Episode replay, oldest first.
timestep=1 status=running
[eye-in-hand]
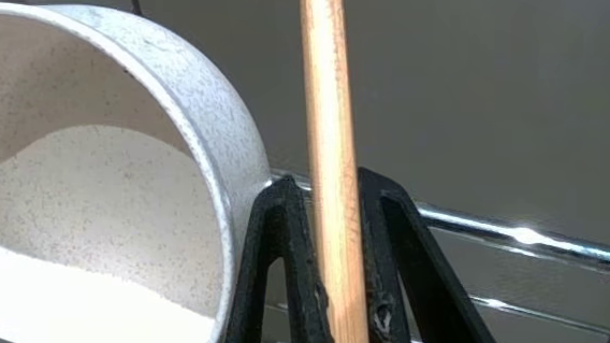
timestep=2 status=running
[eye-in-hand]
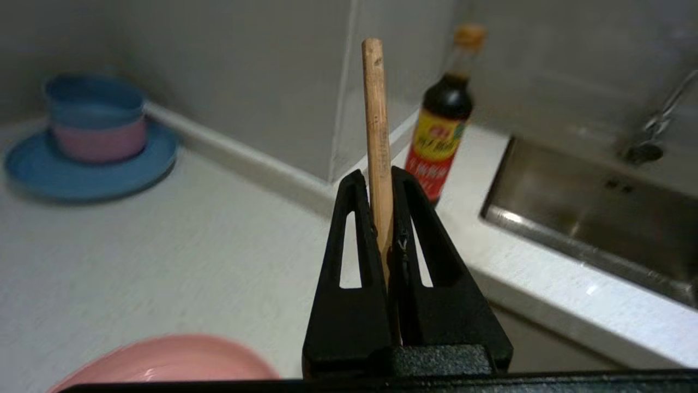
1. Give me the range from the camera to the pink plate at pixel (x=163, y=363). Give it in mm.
About 286 millimeters.
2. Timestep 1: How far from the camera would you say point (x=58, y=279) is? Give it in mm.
About 239 millimeters.
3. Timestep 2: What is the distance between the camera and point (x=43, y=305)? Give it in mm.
About 324 millimeters.
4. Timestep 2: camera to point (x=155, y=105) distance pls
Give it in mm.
About 561 millimeters.
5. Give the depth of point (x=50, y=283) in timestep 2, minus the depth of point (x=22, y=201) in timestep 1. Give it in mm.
103 millimeters.
